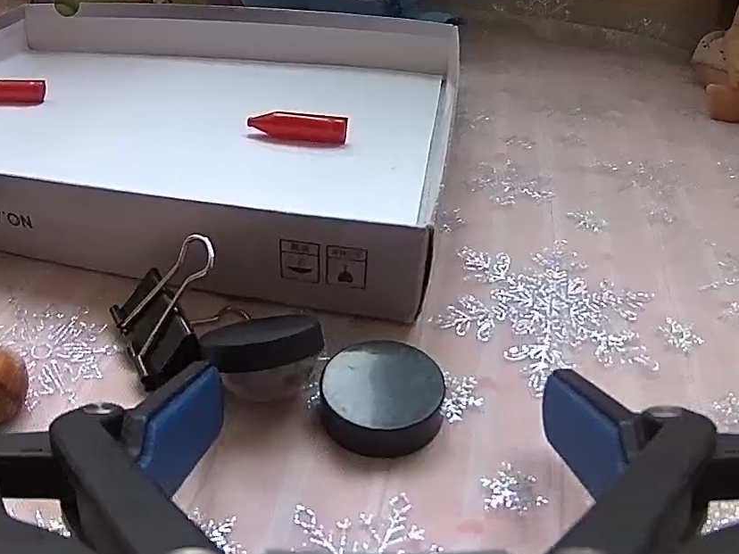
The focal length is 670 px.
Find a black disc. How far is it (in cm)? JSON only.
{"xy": [384, 400], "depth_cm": 16.0}
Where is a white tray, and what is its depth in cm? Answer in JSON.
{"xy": [112, 216], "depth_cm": 19.7}
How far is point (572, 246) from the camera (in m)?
0.245
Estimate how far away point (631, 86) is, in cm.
41.3
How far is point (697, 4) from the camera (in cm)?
48.2
